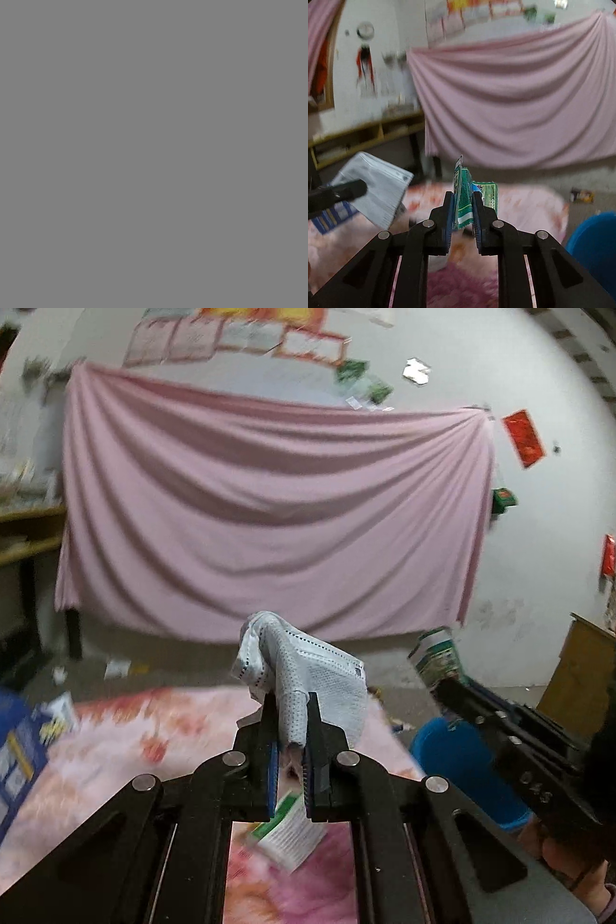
farther target (the pink floral bed cover at pixel (119, 757), the green-and-white packet at pixel (290, 834)) ... The pink floral bed cover.
the spot at pixel (415, 405) behind the spot at pixel (316, 772) (depth) ... 899 millimeters.
the spot at pixel (460, 415) z-depth ... 985 millimeters.
shallower of the spot at pixel (152, 629) and the spot at pixel (500, 624) ... The spot at pixel (152, 629).
